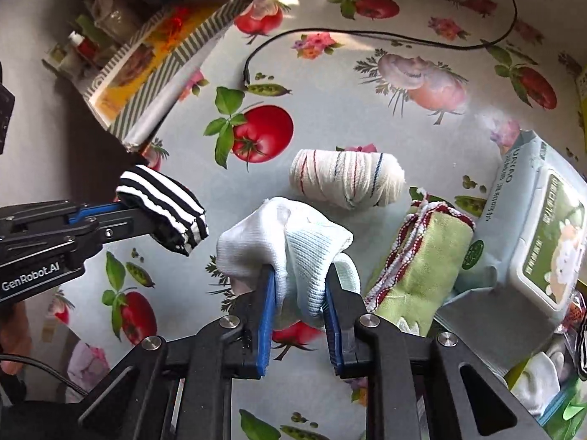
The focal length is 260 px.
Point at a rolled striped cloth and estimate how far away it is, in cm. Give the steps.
Pixel: (346, 179)
Edge pixels: (289, 177), (404, 183)
Size in pixels = sqrt((404 - 289)^2 + (183 - 177)^2) = 115 px
Real size: about 8.2 cm
Depth = focal length * real size / size in pixels = 260 * 8.2 / 115 = 18.5 cm
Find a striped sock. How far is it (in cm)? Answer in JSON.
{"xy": [167, 210], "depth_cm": 14.5}
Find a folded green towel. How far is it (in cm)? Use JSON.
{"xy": [422, 256], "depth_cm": 15.3}
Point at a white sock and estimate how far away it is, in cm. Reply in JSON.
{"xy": [296, 243], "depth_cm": 11.6}
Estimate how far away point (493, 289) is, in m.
0.12
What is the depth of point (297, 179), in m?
0.18
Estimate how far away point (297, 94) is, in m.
0.25
